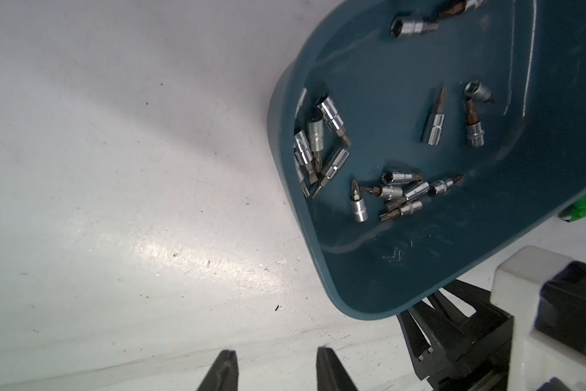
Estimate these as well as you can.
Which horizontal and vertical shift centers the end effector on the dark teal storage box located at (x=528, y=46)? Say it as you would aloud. Twenty-one centimetres to the right, then eleven centimetres up.
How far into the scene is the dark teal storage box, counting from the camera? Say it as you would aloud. Nineteen centimetres.
